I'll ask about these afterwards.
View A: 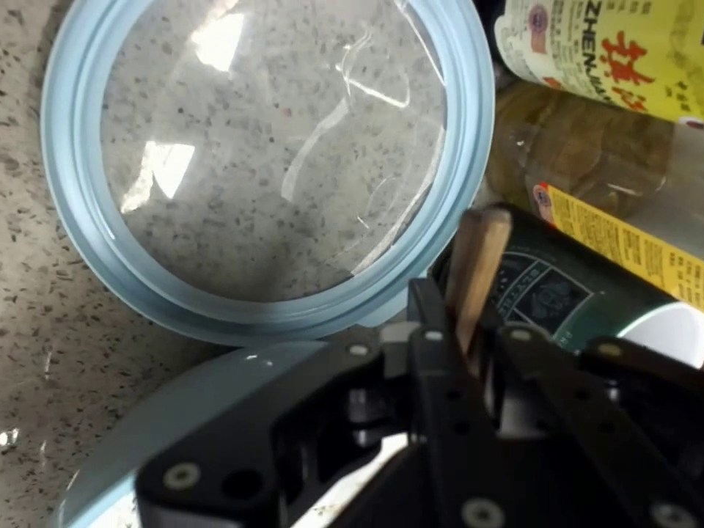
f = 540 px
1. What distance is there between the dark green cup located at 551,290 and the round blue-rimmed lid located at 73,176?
Roughly 20.2 cm
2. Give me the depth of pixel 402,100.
Roughly 24.6 cm
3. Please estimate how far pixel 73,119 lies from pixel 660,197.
Roughly 20.9 cm
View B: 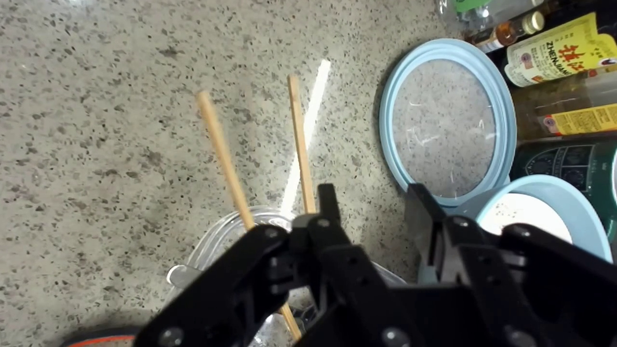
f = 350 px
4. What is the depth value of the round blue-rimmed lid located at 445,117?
Roughly 38.8 cm
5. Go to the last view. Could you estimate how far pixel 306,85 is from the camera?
Roughly 31.9 cm
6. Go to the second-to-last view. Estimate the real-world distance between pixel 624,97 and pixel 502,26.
Roughly 6.1 cm
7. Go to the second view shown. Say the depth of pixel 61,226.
Roughly 23.8 cm
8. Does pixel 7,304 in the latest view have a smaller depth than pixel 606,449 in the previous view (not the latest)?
No
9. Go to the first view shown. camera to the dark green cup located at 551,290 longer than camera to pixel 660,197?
Yes
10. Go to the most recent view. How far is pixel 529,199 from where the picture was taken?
Roughly 34.1 cm
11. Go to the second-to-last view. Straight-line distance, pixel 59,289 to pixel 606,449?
Roughly 21.3 cm
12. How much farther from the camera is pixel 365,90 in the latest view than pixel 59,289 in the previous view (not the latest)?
12.3 cm
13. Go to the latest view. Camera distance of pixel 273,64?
Roughly 30.6 cm
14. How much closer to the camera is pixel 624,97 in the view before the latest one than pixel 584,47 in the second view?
14.2 cm
